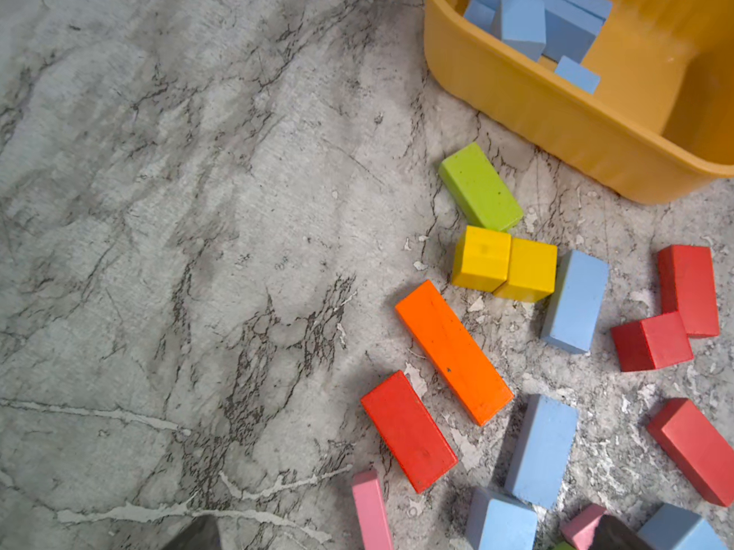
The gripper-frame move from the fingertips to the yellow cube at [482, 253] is 2.0 inches to the right, 0.7 inches up and 6.2 inches forward.
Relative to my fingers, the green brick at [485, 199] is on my right.
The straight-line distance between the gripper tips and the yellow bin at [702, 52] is 15.3 inches.
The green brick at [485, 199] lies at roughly 9.8 inches from the camera.
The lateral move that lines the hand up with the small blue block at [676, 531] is 6.3 inches to the right.
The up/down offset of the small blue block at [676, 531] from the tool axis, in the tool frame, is 4.4 inches down.
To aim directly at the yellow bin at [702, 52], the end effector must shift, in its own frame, up.
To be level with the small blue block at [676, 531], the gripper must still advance 3.1 inches.
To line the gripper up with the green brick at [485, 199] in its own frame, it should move 2.3 inches to the right and 1.6 inches up.
